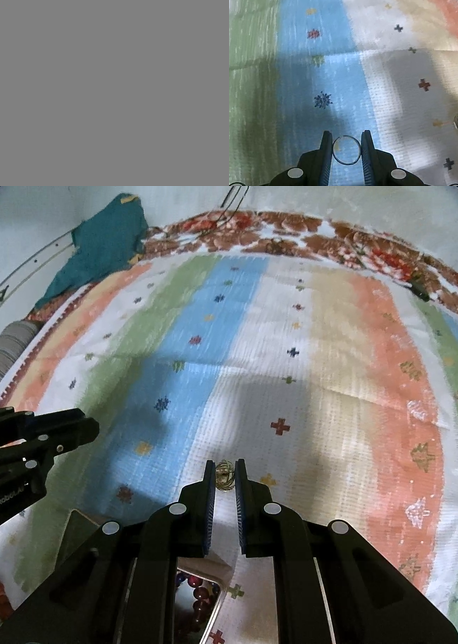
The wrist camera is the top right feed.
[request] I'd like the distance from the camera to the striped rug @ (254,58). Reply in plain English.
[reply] Roughly 257 mm.
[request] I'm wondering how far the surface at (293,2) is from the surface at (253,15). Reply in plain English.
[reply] 77 mm
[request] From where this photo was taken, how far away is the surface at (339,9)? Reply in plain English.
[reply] 317 mm from the camera.
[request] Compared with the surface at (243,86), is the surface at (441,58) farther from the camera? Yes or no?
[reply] yes
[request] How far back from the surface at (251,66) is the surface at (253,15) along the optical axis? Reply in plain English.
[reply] That's about 47 mm.
